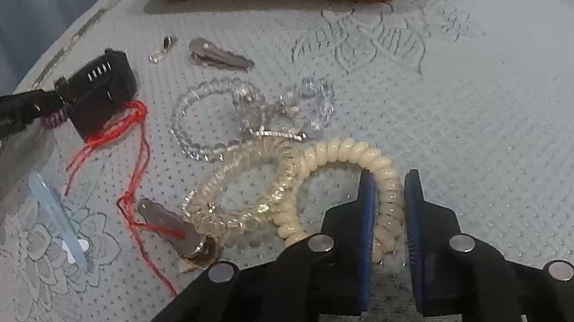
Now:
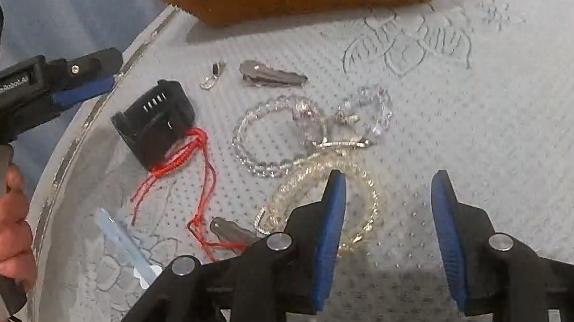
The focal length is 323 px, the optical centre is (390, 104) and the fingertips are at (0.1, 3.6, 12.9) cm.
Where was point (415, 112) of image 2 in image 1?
[358, 111]
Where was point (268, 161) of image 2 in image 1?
[203, 144]
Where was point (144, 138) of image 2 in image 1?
[83, 106]
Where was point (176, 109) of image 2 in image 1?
[118, 80]
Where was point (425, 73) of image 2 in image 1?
[374, 73]
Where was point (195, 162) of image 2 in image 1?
[131, 136]
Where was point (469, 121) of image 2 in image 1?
[413, 127]
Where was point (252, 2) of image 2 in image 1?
out of view
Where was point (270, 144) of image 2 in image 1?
[207, 126]
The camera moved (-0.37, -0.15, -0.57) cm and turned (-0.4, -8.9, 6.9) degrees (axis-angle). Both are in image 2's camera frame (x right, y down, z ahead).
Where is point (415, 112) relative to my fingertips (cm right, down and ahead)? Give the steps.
Same point in image 1: (358, 111)
Lens distortion: small
With the camera's turn undone = (358, 111) rotated by (0.4, 8.9, -6.9) degrees = (409, 109)
Shift in x = 409 − 415 = -6 px, too small to triangulate
Estimated depth ≈ 17.1 cm
Right of the camera = (x − centre x) × depth ÷ focal length = (415 − 390) × 17.1 ÷ 323 = 1.3 cm
Down from the camera = (y − centre y) × depth ÷ focal length = (112 − 104) × 17.1 ÷ 323 = 0.4 cm
Offset = (right, down, depth) − fingertips = (1.3, 0.4, 17.1) − (0.1, 3.6, 12.9) = (1.2, -3.2, 4.2) cm
If I closed now, would that point be between the fingertips? no
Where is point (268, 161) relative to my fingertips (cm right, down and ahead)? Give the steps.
Same point in image 1: (203, 144)
Lens distortion: too large to triangulate
Estimated depth ≈ 16.5 cm
Right of the camera ≈ -6.7 cm
Down from the camera ≈ 3.1 cm
Offset = (right, down, depth) − fingertips = (-6.7, 3.1, 16.5) − (0.1, 3.6, 12.9) = (-6.8, -0.5, 3.6) cm
If I closed now, would that point be between the fingertips? no
